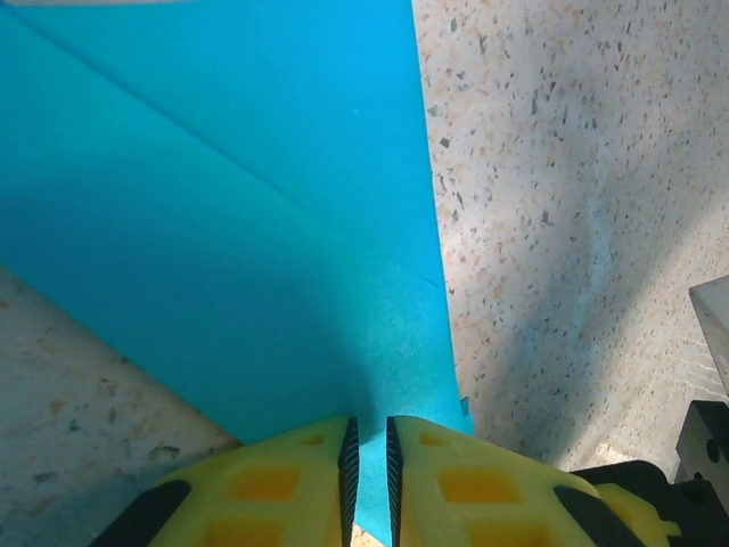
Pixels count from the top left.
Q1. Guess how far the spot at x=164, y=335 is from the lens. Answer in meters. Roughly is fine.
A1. approx. 0.07 m

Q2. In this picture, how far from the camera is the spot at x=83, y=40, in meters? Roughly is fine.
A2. approx. 0.05 m

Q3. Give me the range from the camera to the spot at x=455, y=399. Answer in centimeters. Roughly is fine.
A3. approx. 12 cm

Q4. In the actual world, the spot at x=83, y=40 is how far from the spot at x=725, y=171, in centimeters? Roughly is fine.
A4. approx. 29 cm

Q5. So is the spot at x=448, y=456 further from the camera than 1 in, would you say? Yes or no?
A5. yes

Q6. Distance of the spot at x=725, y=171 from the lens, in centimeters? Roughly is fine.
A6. approx. 24 cm

